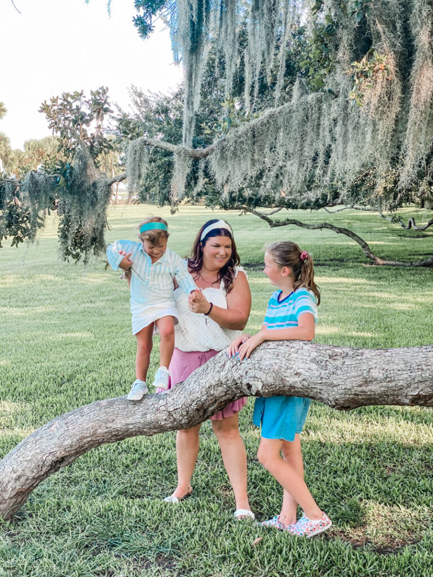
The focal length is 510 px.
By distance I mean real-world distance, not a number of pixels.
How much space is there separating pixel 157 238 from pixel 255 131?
268 cm

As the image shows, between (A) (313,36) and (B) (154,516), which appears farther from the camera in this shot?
(A) (313,36)

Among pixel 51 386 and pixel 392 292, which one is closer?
pixel 51 386

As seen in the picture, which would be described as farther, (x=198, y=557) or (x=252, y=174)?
(x=252, y=174)

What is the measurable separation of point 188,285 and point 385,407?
2676 mm

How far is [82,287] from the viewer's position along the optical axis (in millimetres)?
12234

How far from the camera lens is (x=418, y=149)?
4535 millimetres

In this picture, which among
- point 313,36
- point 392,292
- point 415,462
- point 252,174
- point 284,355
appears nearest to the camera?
point 284,355

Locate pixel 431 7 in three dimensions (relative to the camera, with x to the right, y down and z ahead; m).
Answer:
(1.67, -2.18, 3.96)

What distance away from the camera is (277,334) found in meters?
2.49

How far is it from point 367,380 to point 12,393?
4106 mm

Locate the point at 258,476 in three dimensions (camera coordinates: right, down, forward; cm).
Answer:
(28, 125, 339)

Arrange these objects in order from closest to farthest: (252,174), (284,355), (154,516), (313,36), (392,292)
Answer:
(284,355)
(154,516)
(313,36)
(252,174)
(392,292)

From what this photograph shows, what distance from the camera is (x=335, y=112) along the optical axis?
461 centimetres

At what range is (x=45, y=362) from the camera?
6.35 m

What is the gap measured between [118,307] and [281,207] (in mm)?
6053

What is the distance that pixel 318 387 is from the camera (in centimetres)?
234

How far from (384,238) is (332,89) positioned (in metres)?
16.0

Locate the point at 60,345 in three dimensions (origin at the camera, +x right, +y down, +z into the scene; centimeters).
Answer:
(-218, 80, 714)

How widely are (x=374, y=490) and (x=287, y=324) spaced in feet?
4.44

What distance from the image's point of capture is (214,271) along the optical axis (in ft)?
9.48

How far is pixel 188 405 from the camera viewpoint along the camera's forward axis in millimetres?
2715

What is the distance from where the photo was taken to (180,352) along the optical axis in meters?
3.03
